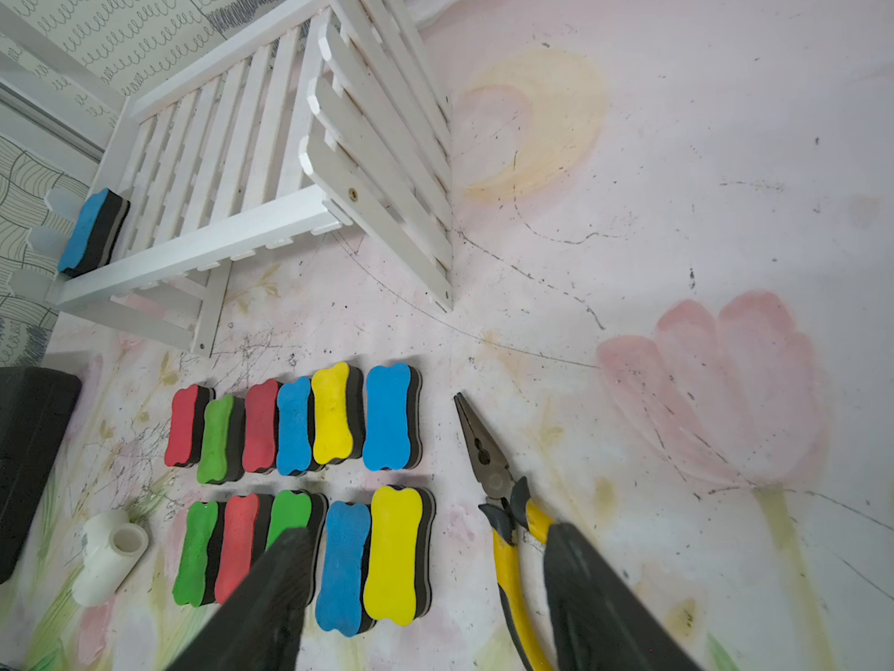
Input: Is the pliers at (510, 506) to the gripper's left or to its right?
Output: The pliers at (510, 506)? right.
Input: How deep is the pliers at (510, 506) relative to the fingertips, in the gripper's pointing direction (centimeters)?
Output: About 10.5 cm.
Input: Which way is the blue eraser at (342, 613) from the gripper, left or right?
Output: Pretty sure it's left.
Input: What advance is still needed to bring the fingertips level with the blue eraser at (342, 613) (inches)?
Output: Roughly 3.5 in.
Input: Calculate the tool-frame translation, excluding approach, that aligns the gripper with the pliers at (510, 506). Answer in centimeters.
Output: The in-plane displacement from the gripper axis to the pliers at (510, 506) amounts to 5.1 cm to the right and 11.3 cm down.
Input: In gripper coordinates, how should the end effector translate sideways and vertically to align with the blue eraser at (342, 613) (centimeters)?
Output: It's 5.3 cm to the left and 18.5 cm down in the gripper's frame.
